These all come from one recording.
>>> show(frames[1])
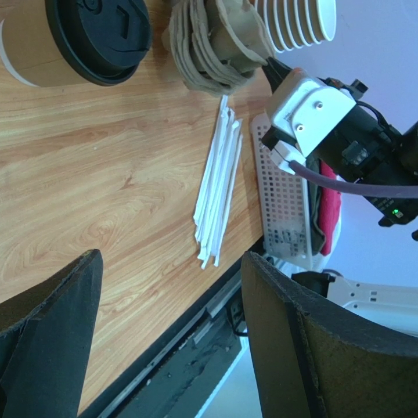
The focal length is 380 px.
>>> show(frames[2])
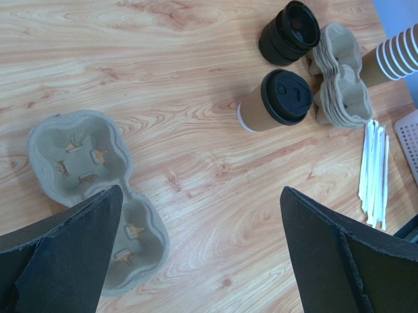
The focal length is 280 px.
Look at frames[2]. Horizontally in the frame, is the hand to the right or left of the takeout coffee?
Left.
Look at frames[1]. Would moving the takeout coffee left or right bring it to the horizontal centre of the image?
Right.
